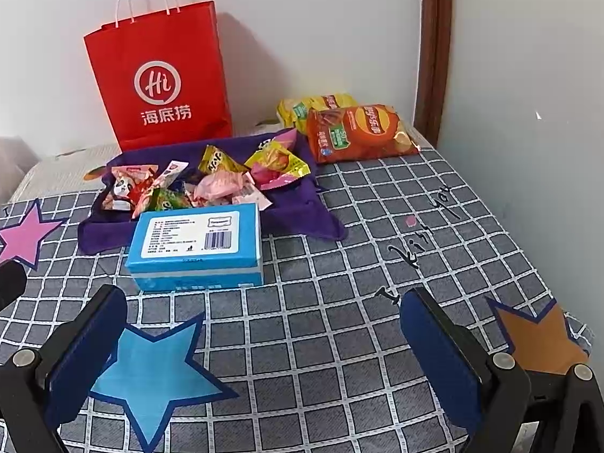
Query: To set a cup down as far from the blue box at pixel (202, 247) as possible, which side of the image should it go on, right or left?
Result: right
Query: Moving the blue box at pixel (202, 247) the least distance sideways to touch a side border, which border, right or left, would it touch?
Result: left
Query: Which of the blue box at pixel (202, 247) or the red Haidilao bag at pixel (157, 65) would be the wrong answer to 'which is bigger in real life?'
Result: the blue box
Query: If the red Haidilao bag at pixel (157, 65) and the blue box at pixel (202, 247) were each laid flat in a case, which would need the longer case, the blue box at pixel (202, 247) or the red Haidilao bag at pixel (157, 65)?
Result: the red Haidilao bag
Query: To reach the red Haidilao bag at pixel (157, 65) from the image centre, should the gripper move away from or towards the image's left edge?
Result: towards
